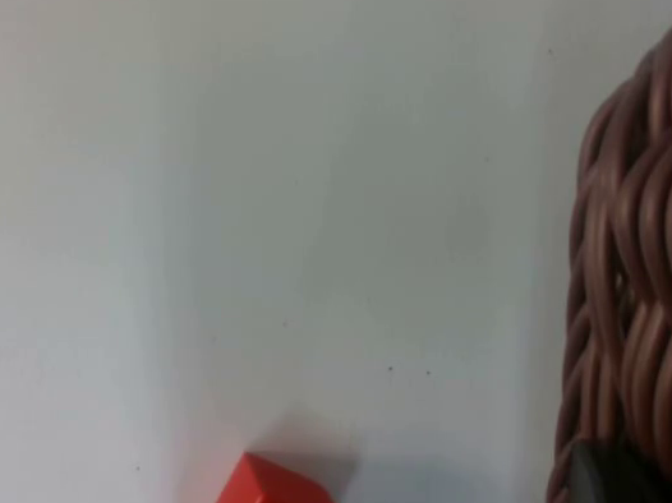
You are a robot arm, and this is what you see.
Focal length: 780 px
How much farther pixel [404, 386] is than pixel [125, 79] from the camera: 3.7 cm.
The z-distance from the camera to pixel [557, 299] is 25.3 cm.
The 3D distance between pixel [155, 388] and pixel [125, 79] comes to 8.3 cm.
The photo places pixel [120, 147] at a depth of 20.5 cm.
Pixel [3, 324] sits 20.2 cm from the camera.
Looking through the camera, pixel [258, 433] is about 22.7 cm away.
